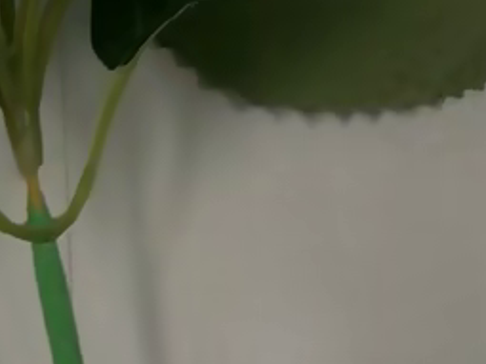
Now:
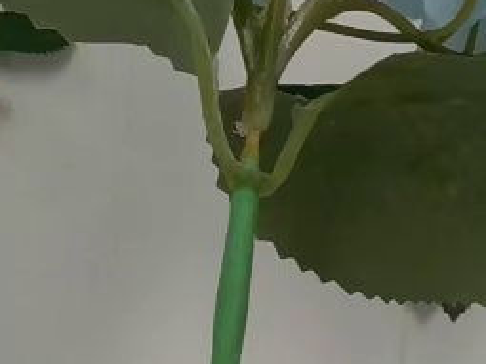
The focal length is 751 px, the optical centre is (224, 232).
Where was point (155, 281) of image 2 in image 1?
out of view
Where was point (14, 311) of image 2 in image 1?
out of view
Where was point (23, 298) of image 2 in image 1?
out of view
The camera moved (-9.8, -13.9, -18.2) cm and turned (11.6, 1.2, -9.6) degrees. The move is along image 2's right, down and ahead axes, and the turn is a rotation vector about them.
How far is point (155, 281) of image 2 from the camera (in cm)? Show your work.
In image 1: out of view, so can't triangulate
Depth ≈ 30.8 cm
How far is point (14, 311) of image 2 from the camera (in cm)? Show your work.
In image 1: out of view, so can't triangulate
Depth ≈ 29.2 cm
